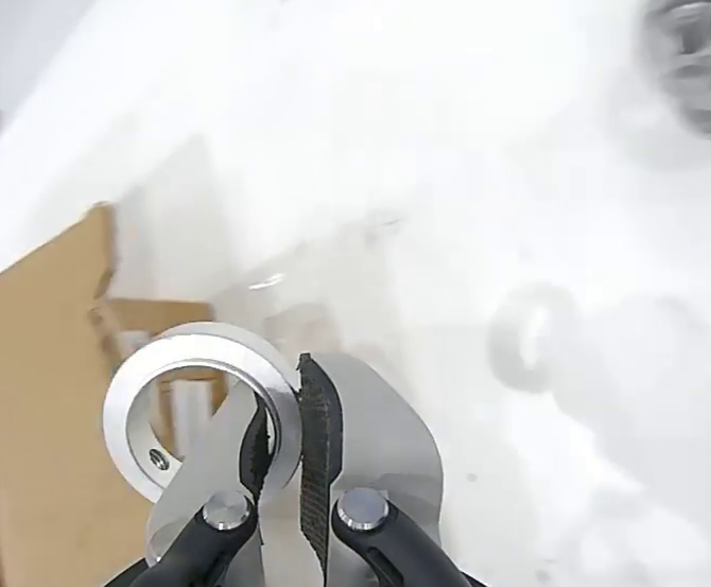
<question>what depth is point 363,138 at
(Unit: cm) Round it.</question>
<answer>30cm</answer>
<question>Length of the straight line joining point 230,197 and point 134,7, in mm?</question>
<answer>210mm</answer>
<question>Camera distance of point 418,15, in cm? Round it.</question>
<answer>29cm</answer>
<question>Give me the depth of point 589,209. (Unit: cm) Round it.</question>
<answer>23cm</answer>
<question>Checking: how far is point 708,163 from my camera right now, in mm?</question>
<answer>201mm</answer>
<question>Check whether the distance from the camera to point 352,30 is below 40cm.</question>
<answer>yes</answer>
